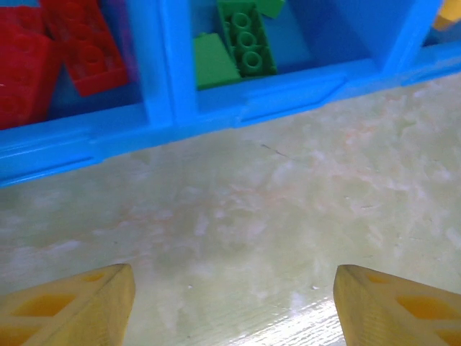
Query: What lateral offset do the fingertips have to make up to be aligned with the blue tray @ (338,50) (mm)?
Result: 77 millimeters to the right.
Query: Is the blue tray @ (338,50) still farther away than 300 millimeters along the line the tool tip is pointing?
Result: No.
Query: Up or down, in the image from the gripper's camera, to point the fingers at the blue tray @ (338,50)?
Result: Up.
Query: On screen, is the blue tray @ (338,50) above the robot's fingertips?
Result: Yes.
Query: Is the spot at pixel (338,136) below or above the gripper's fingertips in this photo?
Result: Above.
